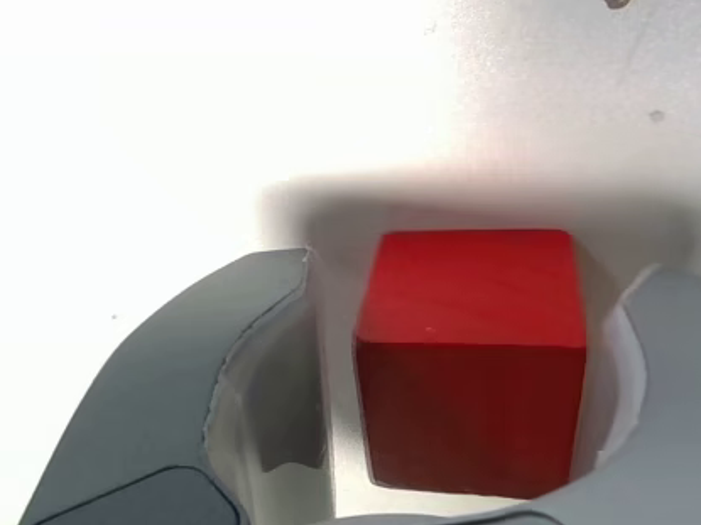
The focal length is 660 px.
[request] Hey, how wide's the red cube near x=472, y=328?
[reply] Approximately 3.8 cm.
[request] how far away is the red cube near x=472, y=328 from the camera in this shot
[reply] Approximately 11.4 cm.
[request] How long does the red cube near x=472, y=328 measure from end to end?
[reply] Approximately 5.4 cm.
